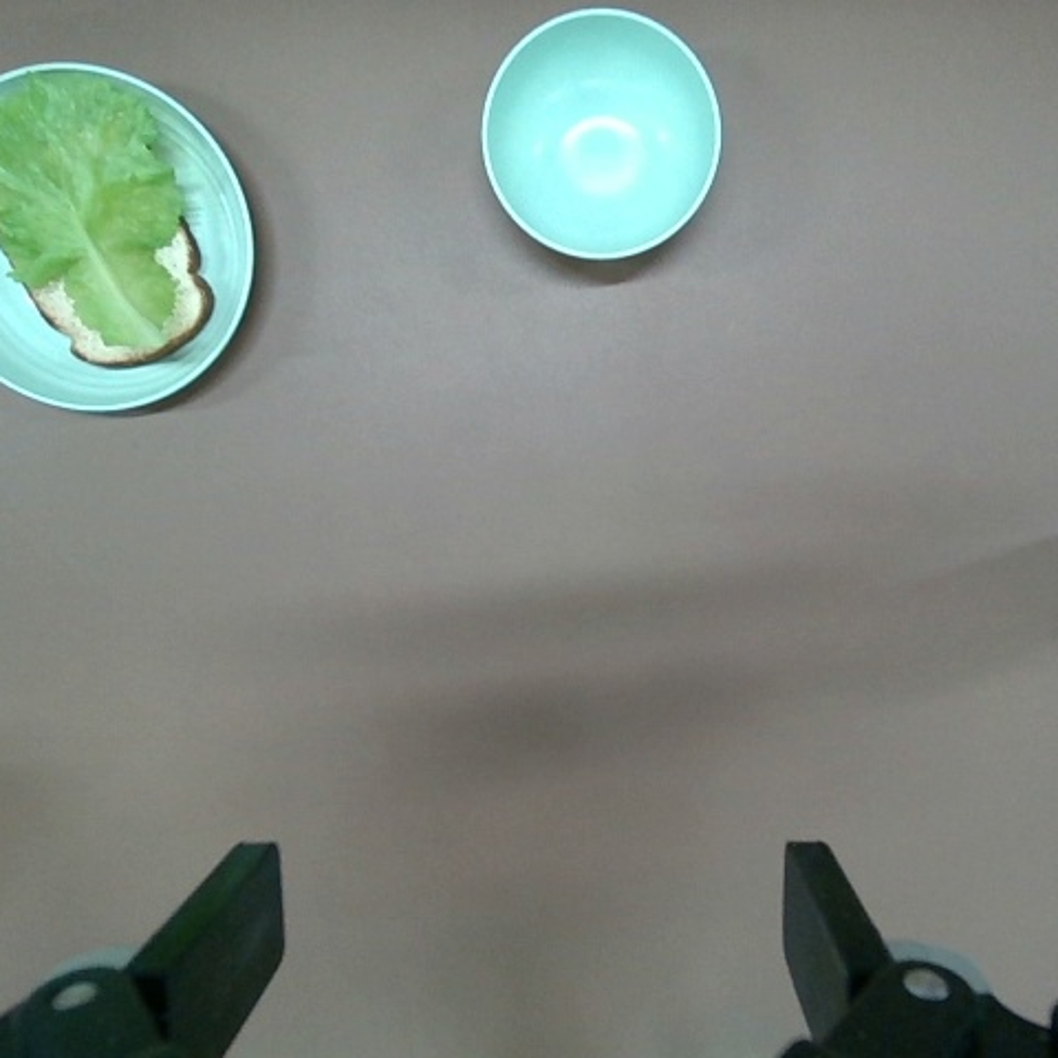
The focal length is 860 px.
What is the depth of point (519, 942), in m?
0.604
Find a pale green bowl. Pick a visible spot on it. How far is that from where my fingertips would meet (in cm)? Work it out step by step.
Where the fingertips would meet: at (535, 861), depth ≈ 16.4 cm
Pale green bowl: at (598, 109), depth ≈ 51.3 cm
Ahead = object depth − fingertip depth = 51.3 − 16.4 = 34.9 cm
Right of the fingertips ≈ 1.6 cm
Down from the fingertips ≈ -32.1 cm
Distance = √(ahead² + right² + down²) = √(34.9² + 1.6² + (-32.1)²) = 47.4 cm
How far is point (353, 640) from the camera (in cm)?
56.6
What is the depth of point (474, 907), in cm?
59.8
